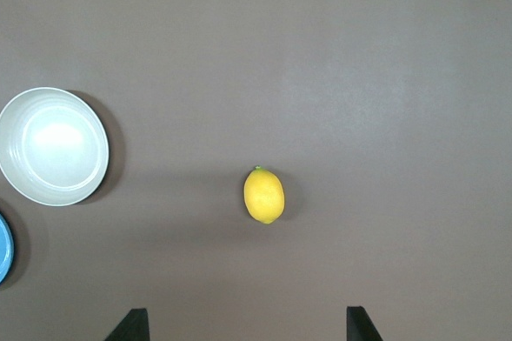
[request] Vertical misalignment, gripper frame, to the lemon seen at (x=263, y=192): how much and which way?
[reply] Up: 1.3 centimeters.
[request] How far across, left or right, is the lemon seen at (x=263, y=192) from the jaws?
[reply] Right: 0.3 centimeters.
[request] how far away is the lemon seen at (x=263, y=192) from the camera in this shot
[reply] ~51.9 centimeters.
